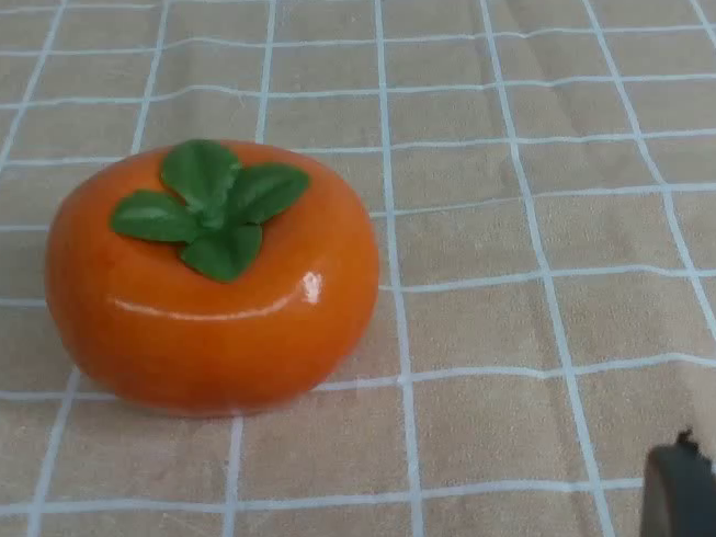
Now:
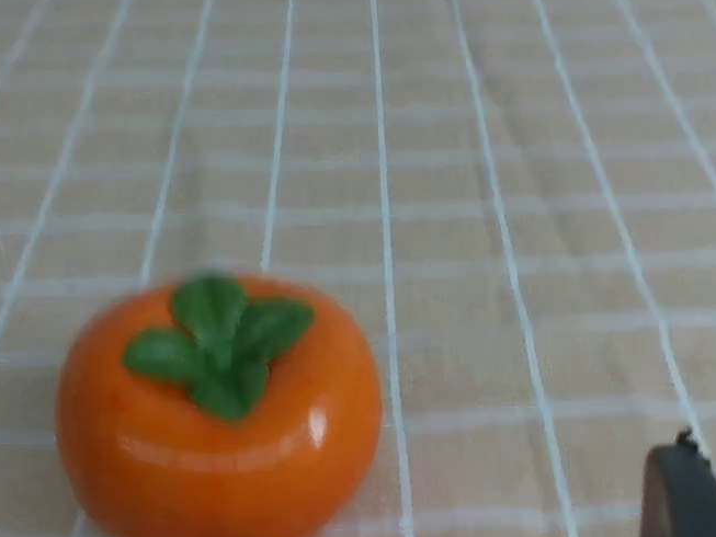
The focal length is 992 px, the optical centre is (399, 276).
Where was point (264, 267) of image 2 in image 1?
[258, 142]
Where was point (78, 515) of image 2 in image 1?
[72, 369]
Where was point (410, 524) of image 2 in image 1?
[408, 377]
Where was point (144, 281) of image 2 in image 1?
[134, 153]
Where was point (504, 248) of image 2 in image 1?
[505, 122]
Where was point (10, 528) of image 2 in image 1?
[1, 386]
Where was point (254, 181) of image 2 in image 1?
[248, 60]
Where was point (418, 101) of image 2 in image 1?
out of view
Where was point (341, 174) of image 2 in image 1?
[337, 53]
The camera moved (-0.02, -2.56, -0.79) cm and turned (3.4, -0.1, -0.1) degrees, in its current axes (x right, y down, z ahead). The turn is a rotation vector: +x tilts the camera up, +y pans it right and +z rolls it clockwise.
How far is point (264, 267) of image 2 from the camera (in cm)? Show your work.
In image 1: (258, 142)
Lens distortion: small
Corrected for the turn = (258, 142) rotated by (-3.4, 0.1, 0.1) degrees = (261, 201)
Shift in y = 201 - 267 = -66 px
Pixels from centre = 201 - 276 = -75 px
Depth = (focal length · move down - pixels from centre · move ahead) / shift = (992 · (-2.56) - (-75) · (-0.79)) / (-66) = (-2539.52 - 59.25) / (-66) = -2598.77 / (-66) = 39.4 cm
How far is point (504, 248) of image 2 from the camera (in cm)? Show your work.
In image 1: (505, 122)
Lens distortion: small
Corrected for the turn = (505, 122) rotated by (-3.4, 0.1, 0.1) degrees = (506, 182)
Shift in y = 182 - 248 = -66 px
Pixels from centre = 182 - 276 = -94 px
Depth = (focal length · move down - pixels from centre · move ahead) / shift = (992 · (-2.56) - (-94) · (-0.79)) / (-66) = (-2539.52 - 74.26) / (-66) = -2613.78 / (-66) = 39.6 cm
